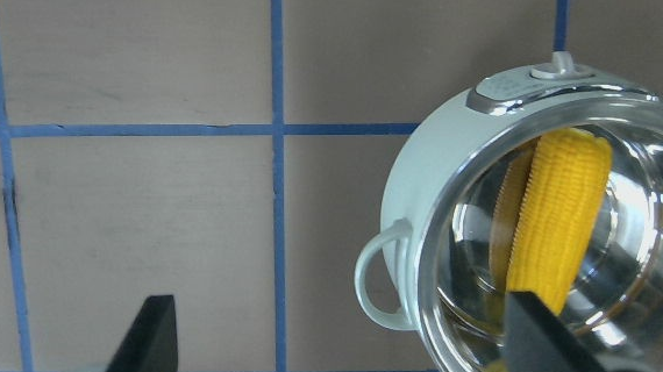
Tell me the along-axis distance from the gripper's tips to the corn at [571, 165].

approximately 0.218m

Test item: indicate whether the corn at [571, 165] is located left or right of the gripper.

right

